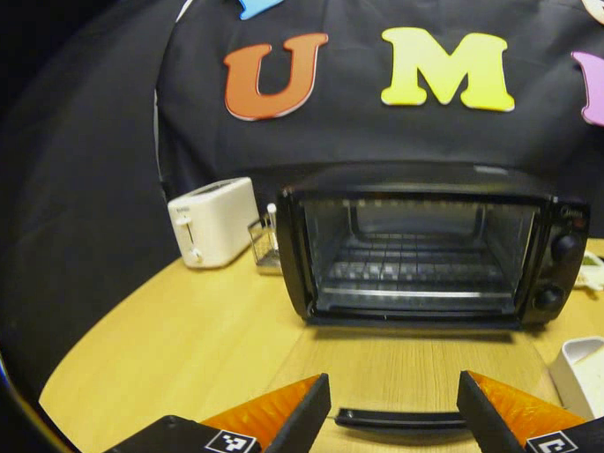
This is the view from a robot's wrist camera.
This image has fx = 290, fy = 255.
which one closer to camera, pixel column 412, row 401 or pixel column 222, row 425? pixel column 222, row 425
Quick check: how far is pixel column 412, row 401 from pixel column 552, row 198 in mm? 262
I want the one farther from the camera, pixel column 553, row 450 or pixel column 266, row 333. pixel column 266, row 333
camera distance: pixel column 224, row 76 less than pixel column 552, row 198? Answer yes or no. No
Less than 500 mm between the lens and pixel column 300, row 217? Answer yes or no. Yes
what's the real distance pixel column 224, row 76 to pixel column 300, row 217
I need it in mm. 676
